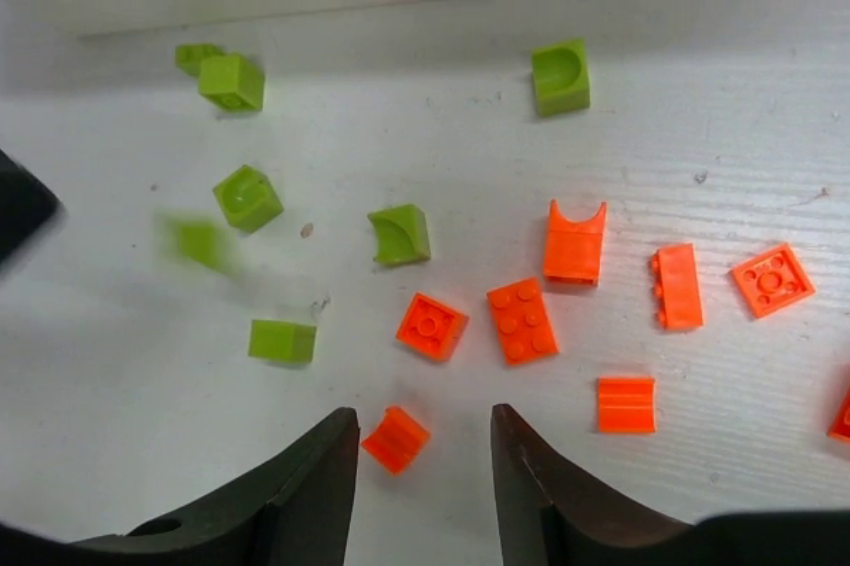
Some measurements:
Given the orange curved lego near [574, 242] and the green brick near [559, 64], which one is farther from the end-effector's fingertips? the green brick
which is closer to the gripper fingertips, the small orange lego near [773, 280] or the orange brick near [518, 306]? the orange brick
